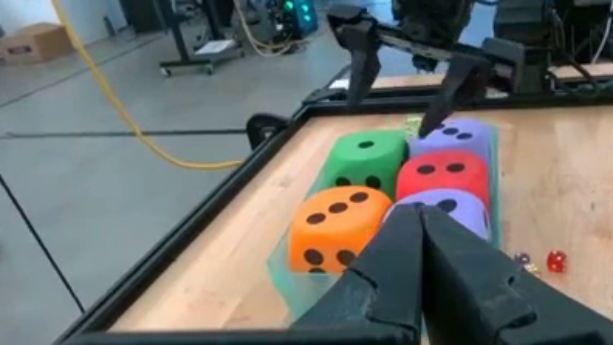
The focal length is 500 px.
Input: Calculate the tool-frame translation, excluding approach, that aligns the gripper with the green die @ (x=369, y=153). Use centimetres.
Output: 1.3 centimetres left, 13.9 centimetres down.
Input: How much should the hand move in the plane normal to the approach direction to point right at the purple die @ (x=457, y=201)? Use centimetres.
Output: 5.6 centimetres right, 12.7 centimetres down.
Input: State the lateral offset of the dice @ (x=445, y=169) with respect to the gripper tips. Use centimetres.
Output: 5.6 centimetres right.
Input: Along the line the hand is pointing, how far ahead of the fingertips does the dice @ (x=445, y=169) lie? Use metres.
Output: 0.324 metres.
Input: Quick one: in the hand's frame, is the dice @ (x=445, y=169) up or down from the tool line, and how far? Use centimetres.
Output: 13.0 centimetres down.
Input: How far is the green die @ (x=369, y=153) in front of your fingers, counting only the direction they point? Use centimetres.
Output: 38.3 centimetres.
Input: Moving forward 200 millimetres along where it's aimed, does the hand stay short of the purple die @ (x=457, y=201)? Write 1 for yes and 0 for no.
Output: 1
